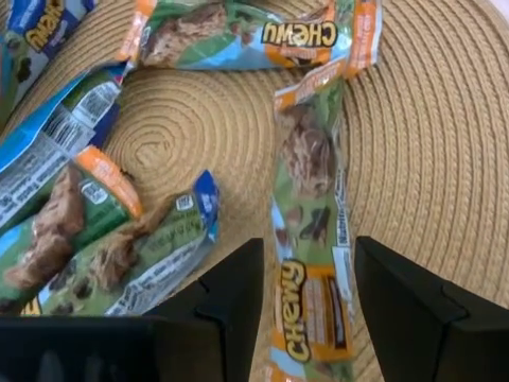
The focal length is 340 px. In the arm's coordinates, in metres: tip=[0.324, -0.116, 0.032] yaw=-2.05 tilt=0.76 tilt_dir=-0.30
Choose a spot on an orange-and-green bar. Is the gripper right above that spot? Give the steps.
Orange-and-green bar: pixel (309, 216)
Going straight down, the gripper lands at: (317, 266)
Error right in the picture ≈ -0.003 m
Error up in the picture ≈ 0.019 m
Picture right, in the arm's axes = (cos(yaw), sin(yaw)) = (cos(-2.05), sin(-2.05)) = (-0.461, -0.887)
Picture up, in the arm's axes = (-sin(yaw), cos(yaw)) = (0.887, -0.461)
Move = error right × picture right + error up × picture up = -0.003 × (-0.461, -0.887) + 0.019 × (0.887, -0.461) = (0.018, -0.006) m
Goal = tip + move = (0.324, -0.116) + (0.018, -0.006) = (0.342, -0.122) m
Length of the move = √(0.018² + (-0.006)²) = 0.019 m
Lined up (within 0.02 m)? 0.019 < 0.02, so yes
